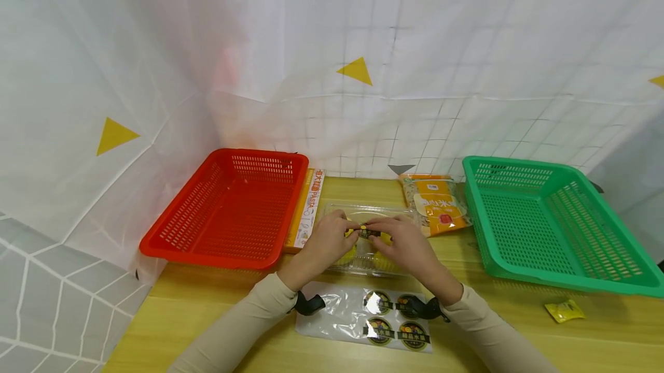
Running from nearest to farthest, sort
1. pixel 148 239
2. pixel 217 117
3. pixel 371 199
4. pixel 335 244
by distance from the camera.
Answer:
pixel 335 244 < pixel 148 239 < pixel 217 117 < pixel 371 199

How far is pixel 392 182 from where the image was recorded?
721 mm

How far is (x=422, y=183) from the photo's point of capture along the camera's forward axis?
0.674m

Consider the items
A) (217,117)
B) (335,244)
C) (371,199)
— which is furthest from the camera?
(371,199)

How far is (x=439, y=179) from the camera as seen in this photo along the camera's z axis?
690 mm

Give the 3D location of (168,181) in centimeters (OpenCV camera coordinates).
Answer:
(-32.0, -1.4, 50.3)

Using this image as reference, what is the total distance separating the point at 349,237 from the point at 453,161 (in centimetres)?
41.4

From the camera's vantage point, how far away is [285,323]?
45.0 cm

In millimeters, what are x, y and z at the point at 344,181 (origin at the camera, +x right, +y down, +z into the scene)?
(58, -23, 737)

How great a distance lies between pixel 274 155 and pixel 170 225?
0.303 metres

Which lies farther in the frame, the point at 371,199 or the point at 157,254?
the point at 371,199

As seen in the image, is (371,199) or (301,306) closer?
(301,306)

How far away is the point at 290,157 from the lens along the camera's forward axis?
2.165ft

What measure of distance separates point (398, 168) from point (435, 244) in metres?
0.250

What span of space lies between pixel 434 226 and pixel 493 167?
0.255 meters

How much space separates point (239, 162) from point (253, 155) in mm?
52

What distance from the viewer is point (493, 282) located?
0.502 meters

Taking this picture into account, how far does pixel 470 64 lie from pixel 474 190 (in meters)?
0.282

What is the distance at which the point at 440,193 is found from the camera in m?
0.644

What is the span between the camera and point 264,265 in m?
0.437

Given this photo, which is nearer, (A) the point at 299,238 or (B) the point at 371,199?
(A) the point at 299,238

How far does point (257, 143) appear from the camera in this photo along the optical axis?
660mm

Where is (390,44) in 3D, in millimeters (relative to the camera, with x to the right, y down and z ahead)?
(119, -287, 446)
